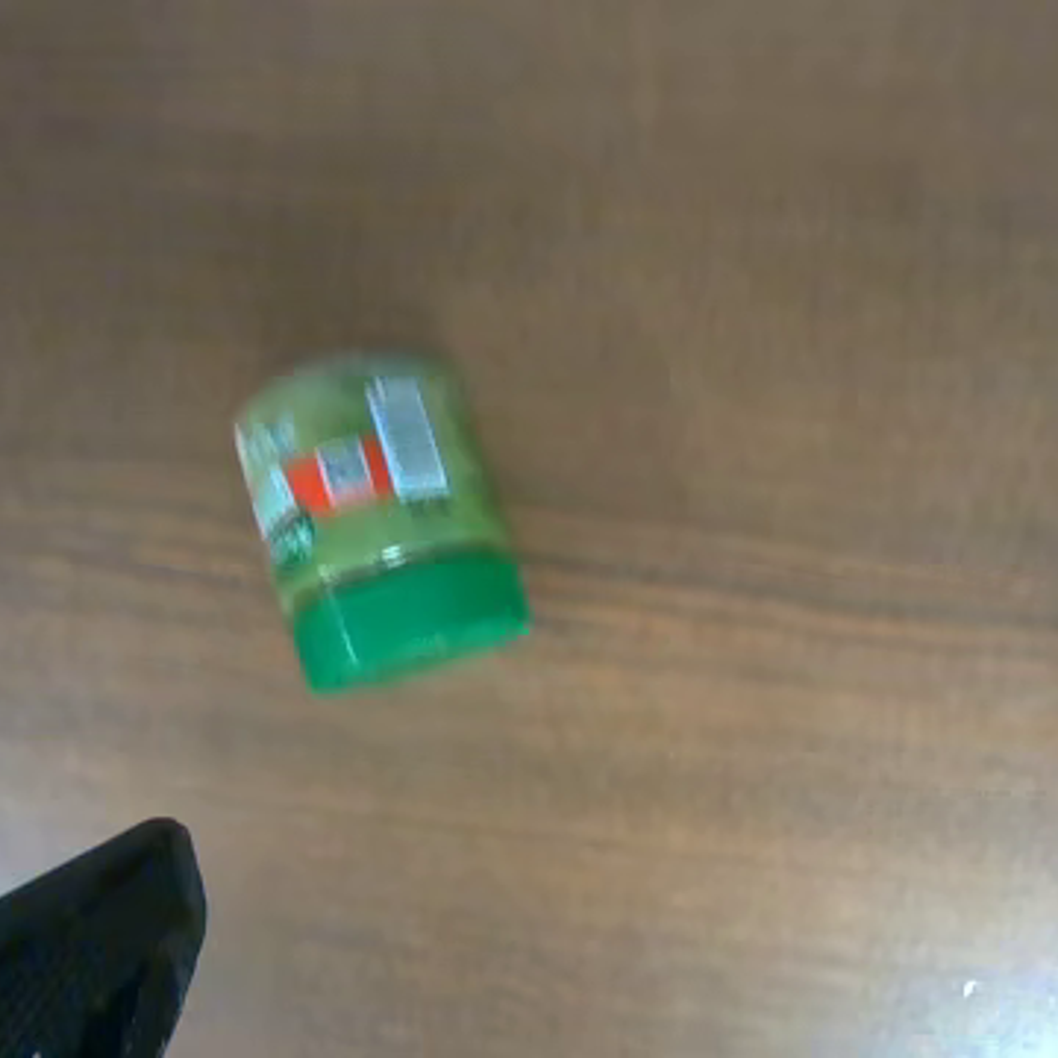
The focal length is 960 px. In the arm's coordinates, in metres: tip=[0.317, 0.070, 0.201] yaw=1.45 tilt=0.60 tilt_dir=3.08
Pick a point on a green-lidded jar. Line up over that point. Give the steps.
Green-lidded jar: pixel (365, 480)
Spot straight below the gripper: (692, 747)
Error right in the image: about -0.086 m
Error up in the image: about 0.072 m
Image right, in the arm's axes = (cos(yaw), sin(yaw)) = (cos(1.45), sin(1.45)) = (0.121, 0.993)
Image up, in the arm's axes = (-sin(yaw), cos(yaw)) = (-0.993, 0.121)
Move = error right * image right + error up * image up = -0.086 * (0.121, 0.993) + 0.072 * (-0.993, 0.121) = (-0.082, -0.077) m
New position = tip + move = (0.317, 0.070) + (-0.082, -0.077) = (0.235, -0.007) m
Distance to move = sqrt((-0.082)^2 + (-0.077)^2) = 0.112 m
Lined up to begin with (within 0.02 m)? 0.112 >= 0.02, so no
